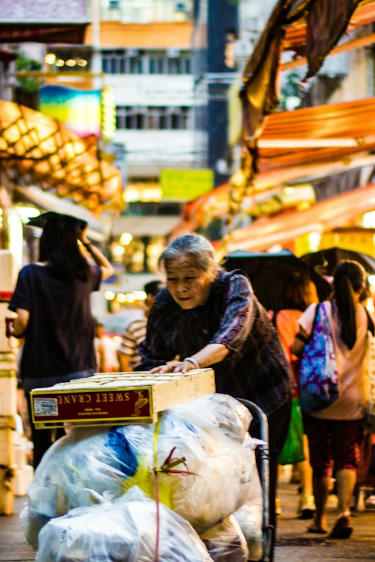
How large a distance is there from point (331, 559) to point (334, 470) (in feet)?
5.69

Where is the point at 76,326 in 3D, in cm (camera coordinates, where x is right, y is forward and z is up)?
(-77, 948, -32)

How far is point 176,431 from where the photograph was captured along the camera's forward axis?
5.33 m

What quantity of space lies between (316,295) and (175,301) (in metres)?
7.16

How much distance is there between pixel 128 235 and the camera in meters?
69.9

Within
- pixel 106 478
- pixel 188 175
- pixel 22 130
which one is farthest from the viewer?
pixel 188 175

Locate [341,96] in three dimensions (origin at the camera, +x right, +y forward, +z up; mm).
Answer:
(3375, 29868, 4044)

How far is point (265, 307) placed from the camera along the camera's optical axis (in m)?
14.2

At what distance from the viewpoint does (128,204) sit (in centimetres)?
7507

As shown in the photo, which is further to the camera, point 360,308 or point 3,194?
point 3,194

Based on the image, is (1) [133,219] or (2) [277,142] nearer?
(2) [277,142]

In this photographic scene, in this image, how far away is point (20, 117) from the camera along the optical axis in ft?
73.5

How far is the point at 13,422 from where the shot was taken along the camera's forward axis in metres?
10.9

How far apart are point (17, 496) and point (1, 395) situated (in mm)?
2336

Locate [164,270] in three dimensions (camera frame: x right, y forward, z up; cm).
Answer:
(-11, 625, 5)

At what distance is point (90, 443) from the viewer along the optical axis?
5378 mm

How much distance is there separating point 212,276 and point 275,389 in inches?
28.4

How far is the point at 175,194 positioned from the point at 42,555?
41449 millimetres

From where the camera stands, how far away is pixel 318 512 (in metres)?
10.2

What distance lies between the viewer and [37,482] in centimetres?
549

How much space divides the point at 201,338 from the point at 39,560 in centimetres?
161

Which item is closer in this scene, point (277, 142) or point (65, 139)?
point (277, 142)

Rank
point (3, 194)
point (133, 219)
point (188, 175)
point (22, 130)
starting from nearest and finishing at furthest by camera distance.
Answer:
point (22, 130) → point (3, 194) → point (188, 175) → point (133, 219)
